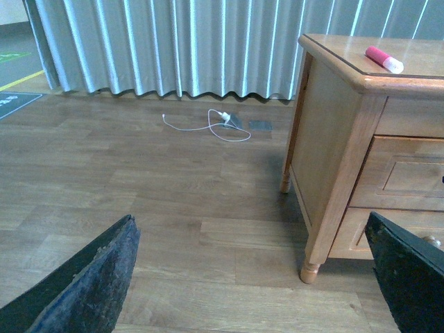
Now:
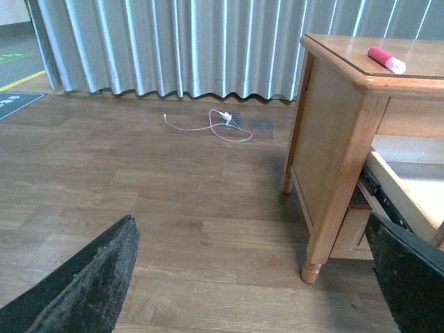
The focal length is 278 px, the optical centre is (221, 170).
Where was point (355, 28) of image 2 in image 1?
[353, 27]
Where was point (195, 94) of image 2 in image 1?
[194, 94]
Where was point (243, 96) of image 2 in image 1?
[242, 95]
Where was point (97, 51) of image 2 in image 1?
[95, 51]
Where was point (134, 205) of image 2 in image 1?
[132, 205]
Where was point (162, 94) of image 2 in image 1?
[161, 93]
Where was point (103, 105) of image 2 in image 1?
[101, 105]
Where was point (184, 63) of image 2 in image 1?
[183, 63]
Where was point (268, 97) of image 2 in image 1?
[266, 96]
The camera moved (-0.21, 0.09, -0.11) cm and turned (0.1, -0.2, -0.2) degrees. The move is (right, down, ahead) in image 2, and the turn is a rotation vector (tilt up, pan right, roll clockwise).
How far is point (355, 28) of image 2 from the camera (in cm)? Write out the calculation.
Match in image 1: (353, 27)
Lens distortion: small
With the camera's turn undone = (353, 27) rotated by (-0.1, 0.2, 0.2) degrees = (355, 28)
Parallax in x = 355 - 355 = 0 px, too small to triangulate
Estimated depth ≈ 144.6 cm
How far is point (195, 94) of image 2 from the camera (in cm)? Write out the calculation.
Match in image 1: (194, 94)
Lens distortion: small
With the camera's turn undone = (194, 94) rotated by (-0.1, 0.2, 0.2) degrees = (195, 94)
Parallax in x = 195 - 195 = 0 px, too small to triangulate
Estimated depth ≈ 170.8 cm
